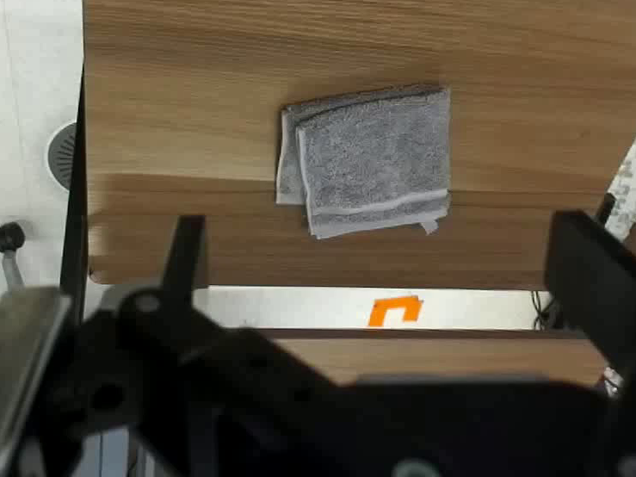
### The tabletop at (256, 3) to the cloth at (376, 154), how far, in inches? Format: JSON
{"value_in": 8.7}

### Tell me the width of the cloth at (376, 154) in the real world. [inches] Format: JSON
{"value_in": 7.8}

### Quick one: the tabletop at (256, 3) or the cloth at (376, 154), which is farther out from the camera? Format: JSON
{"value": "cloth"}

